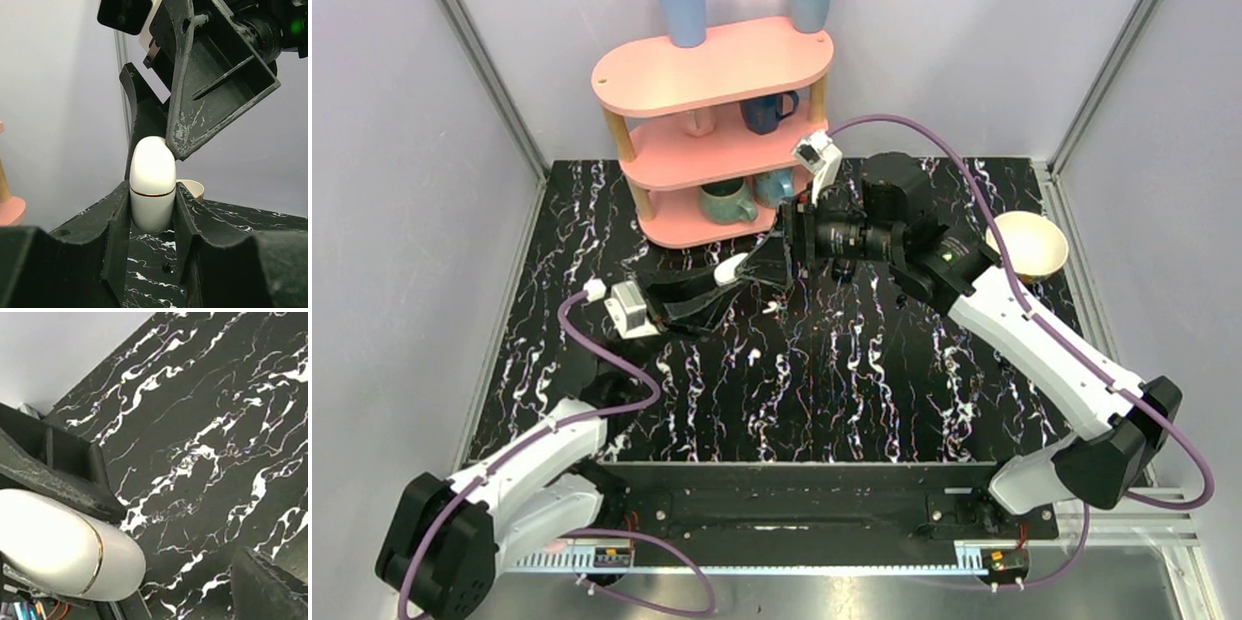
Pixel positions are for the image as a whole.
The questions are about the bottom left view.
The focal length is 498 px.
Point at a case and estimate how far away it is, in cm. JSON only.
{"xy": [59, 547], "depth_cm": 14.1}
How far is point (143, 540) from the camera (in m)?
0.581
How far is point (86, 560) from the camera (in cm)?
14.0
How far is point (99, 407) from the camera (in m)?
0.698
